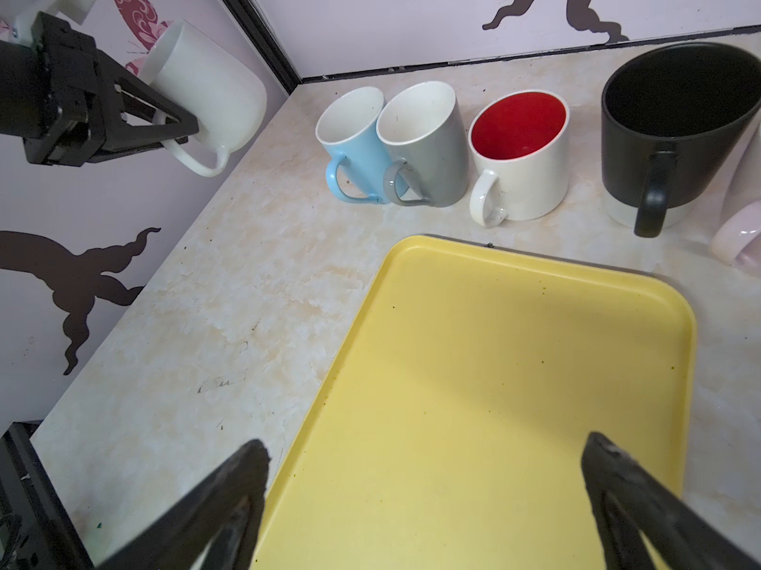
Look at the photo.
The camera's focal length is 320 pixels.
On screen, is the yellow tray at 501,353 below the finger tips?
No.
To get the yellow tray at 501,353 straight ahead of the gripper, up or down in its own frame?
Down.
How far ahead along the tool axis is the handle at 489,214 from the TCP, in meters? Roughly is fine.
Roughly 0.22 meters.
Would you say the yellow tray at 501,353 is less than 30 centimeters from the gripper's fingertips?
Yes.
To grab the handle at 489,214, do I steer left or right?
Right.
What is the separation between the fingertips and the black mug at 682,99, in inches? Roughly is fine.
Roughly 12 inches.
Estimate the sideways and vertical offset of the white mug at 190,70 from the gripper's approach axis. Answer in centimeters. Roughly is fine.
Left by 21 centimeters, then up by 11 centimeters.
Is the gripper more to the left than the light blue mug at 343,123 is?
No.
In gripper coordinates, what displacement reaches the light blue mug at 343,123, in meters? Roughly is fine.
Left by 0.09 meters, then up by 0.06 meters, then forward by 0.35 meters.
